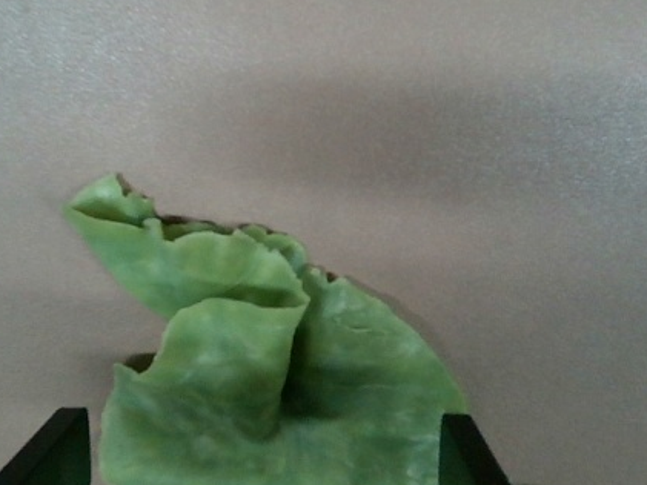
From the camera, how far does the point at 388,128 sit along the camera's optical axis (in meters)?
0.162

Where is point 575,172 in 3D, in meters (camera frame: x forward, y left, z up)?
(0.168, -0.070, 0.020)

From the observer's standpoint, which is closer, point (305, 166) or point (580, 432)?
point (305, 166)

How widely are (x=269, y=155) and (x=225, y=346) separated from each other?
0.172 ft

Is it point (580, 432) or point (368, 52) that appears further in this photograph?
point (580, 432)

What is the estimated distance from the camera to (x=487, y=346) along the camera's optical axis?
7.08 inches

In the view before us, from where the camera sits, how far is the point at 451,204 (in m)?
0.168

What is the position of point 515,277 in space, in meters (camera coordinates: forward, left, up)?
(0.175, -0.055, -0.010)

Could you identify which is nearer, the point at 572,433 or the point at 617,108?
the point at 617,108

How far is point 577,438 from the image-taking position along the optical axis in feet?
0.619

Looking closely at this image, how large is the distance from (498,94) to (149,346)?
0.123 meters

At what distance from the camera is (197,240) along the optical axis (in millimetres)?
155

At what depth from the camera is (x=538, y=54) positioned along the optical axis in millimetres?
159

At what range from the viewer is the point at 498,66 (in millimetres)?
160

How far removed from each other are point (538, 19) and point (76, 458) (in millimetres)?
163

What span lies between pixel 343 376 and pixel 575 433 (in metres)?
0.076

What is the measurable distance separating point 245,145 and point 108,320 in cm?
6.5

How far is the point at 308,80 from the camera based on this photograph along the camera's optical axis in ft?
0.519

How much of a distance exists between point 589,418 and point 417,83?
0.115 metres

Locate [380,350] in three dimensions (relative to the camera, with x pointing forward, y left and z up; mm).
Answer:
(170, -16, -30)

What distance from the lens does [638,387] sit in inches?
7.29
